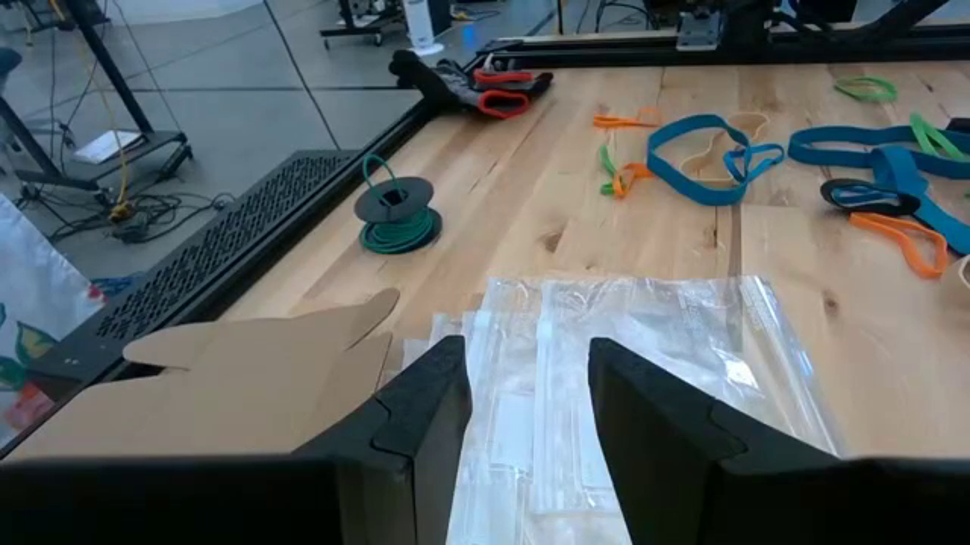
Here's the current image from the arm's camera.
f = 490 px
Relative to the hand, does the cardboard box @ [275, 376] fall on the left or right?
Left, that's it.

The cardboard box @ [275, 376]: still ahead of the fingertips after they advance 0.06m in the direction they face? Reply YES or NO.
YES.

